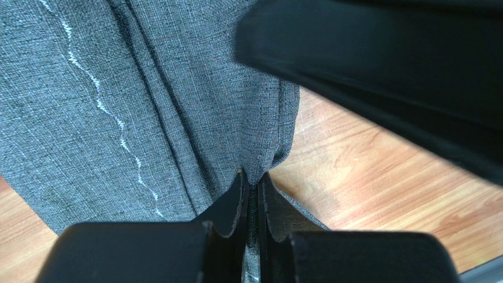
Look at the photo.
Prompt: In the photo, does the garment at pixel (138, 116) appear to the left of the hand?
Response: yes

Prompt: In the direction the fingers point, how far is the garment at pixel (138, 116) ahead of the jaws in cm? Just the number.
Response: 1.5

